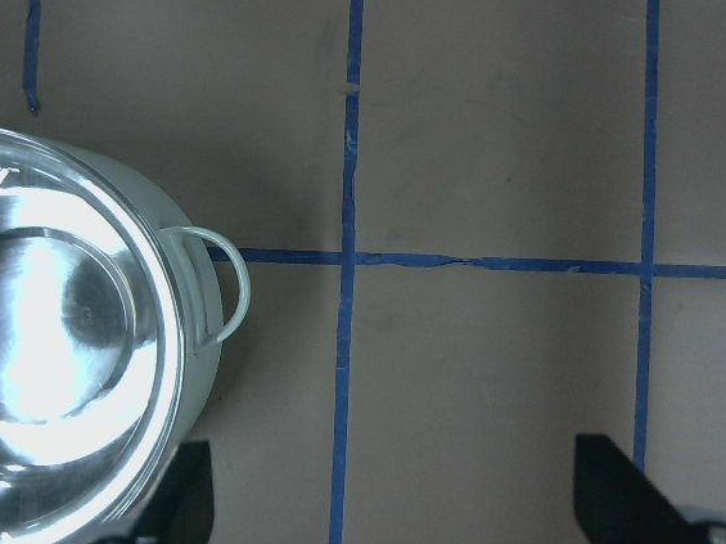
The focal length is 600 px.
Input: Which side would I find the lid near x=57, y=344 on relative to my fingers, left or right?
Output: Left
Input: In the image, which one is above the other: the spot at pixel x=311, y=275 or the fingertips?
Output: The spot at pixel x=311, y=275
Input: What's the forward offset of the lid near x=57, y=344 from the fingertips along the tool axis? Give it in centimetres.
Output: 24.5 cm
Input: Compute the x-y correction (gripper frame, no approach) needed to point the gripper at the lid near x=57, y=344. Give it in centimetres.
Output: 20.9 cm to the left, then 4.4 cm down
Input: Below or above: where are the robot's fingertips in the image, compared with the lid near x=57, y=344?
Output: Below
